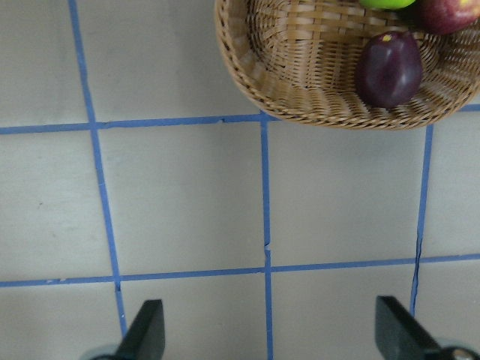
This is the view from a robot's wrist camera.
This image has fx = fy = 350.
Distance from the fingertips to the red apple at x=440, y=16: 16 inches.
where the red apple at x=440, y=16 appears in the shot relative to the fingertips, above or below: Above.
